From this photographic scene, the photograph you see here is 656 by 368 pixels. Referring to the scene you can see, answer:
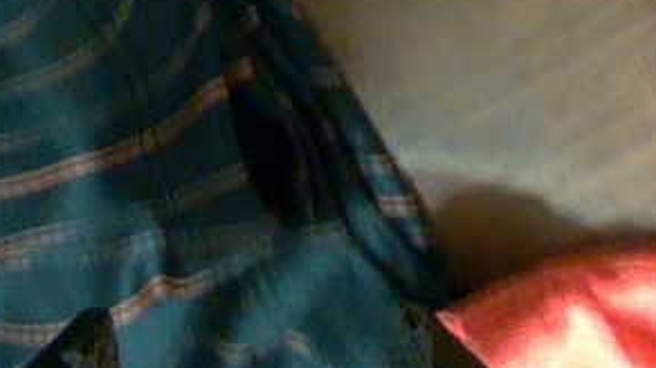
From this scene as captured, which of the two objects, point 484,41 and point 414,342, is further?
point 484,41

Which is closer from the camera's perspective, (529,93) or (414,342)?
(414,342)

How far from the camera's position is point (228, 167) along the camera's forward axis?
12.6 cm

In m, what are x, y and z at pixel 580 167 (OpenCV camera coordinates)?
(0.043, -0.003, 0.130)

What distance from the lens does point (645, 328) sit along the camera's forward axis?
0.14 m

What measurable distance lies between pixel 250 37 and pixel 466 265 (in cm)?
5.6

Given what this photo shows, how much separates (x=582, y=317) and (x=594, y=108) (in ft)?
0.12

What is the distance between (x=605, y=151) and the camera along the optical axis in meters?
0.13

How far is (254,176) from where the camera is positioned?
12.7cm

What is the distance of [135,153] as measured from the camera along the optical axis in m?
0.12

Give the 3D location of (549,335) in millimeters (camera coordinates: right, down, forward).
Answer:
(38, 26, 135)

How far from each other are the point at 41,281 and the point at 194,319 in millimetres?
29

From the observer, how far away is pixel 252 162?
0.13 meters

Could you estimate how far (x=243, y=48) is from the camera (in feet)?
0.39

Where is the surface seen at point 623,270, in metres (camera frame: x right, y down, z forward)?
(0.051, 0.015, 0.135)

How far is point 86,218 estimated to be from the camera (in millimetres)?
127

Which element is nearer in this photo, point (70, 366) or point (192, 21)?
point (70, 366)

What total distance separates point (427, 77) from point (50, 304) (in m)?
0.08

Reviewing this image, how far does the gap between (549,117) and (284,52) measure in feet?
0.15

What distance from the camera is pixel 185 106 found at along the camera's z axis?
12.1 cm

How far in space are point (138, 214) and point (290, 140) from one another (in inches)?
1.18
